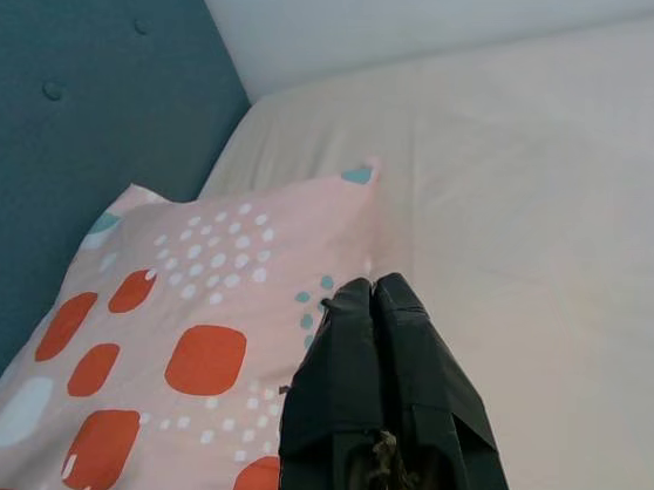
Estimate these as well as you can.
depth reading for point column 222, row 337: 14.7 inches
3D distance between point column 183, row 346 and point column 279, row 41: 28.4 inches
depth of point column 341, row 231: 17.9 inches
point column 544, row 203 or point column 408, row 99 nearer camera: point column 544, row 203
